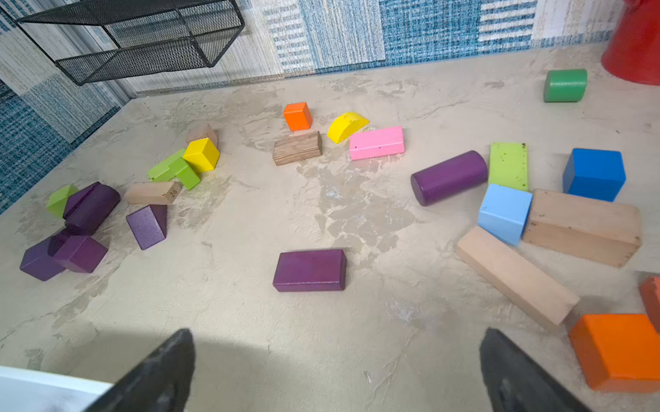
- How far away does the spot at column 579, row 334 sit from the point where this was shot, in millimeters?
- 171mm.
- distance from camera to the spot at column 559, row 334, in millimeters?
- 187mm.
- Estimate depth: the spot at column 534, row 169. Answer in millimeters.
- 261mm.
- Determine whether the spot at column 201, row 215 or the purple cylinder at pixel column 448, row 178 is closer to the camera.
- The purple cylinder at pixel column 448, row 178.
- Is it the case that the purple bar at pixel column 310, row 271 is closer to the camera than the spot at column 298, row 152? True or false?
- True.
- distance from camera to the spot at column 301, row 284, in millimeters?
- 245mm.
